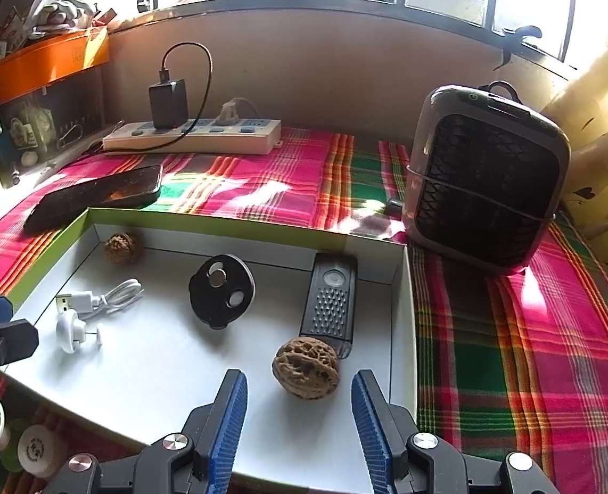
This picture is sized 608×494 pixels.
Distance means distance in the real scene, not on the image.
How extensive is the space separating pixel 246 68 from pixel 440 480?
56.7 centimetres

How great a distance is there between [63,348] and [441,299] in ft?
0.81

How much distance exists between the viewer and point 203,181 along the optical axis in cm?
32.6

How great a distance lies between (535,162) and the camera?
176mm

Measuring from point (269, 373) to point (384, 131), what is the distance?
44.1cm

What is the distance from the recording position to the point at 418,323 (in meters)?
0.20

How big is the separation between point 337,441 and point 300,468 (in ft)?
0.07

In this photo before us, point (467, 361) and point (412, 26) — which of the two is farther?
point (412, 26)

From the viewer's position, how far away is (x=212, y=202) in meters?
0.29

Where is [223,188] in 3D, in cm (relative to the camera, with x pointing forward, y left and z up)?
(31.2, 7.8, 5.8)

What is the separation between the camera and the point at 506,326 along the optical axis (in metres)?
0.20

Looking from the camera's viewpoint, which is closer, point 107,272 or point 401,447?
point 401,447

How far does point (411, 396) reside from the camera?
0.12 m

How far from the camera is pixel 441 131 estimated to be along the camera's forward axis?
20.0 cm

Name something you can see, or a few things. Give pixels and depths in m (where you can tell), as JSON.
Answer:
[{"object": "white USB cable", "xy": [101, 298]}, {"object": "black remote-like bar", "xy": [330, 301], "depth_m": 0.175}, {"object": "small grey heater", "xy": [485, 179], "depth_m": 0.199}, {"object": "shallow white box", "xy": [171, 365], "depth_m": 0.160}, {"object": "phone", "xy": [93, 195], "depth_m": 0.291}]

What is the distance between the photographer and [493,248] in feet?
0.71

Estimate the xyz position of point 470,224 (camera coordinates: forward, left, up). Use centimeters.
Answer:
(21.8, -12.1, 2.0)

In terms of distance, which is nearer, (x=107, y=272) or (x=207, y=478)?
(x=207, y=478)
